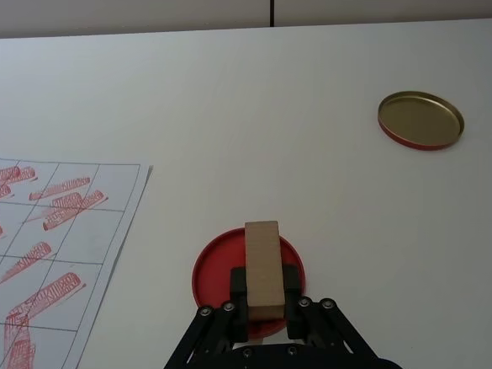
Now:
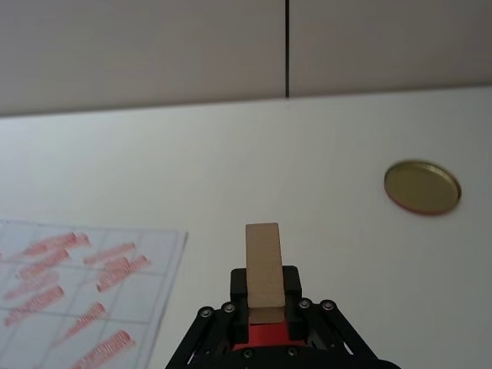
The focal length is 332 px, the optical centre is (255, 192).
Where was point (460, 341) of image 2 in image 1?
[458, 283]
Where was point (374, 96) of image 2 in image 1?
[370, 24]
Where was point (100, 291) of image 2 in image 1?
[46, 229]
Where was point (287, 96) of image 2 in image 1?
[271, 24]
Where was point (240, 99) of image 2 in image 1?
[218, 24]
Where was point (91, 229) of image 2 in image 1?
[39, 162]
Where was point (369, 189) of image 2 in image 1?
[362, 122]
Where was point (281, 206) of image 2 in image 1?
[261, 139]
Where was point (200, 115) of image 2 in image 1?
[172, 41]
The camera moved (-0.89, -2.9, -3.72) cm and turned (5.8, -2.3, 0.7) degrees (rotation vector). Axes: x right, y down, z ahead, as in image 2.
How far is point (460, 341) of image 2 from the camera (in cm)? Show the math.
Match in image 1: (458, 283)
Lens distortion: small
With the camera's turn undone = (458, 283) rotated by (-5.8, 2.3, -0.7) degrees = (486, 321)
Parallax in x = 486 - 460 = 26 px
Pixels from centre = 486 - 255 = 231 px
Depth = (focal length * move right - pixels from centre * move ahead) / parallax = (332 * (-0.89) - 231 * (-3.72)) / 26 = (-295.48 - (-859.32)) / 26 = 563.84 / 26 = 21.7 cm
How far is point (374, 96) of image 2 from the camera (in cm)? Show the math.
Match in image 1: (370, 24)
Lens distortion: small
With the camera's turn undone = (370, 24) rotated by (-5.8, 2.3, -0.7) degrees = (378, 61)
Parallax in y = 61 - 96 = -35 px
Pixels from centre = 61 - 192 = -131 px
Depth = (focal length * move down - pixels from centre * move ahead) / parallax = (332 * (-2.9) - (-131) * (-3.72)) / (-35) = (-962.8 - 487.32) / (-35) = -1450.12 / (-35) = 41.4 cm
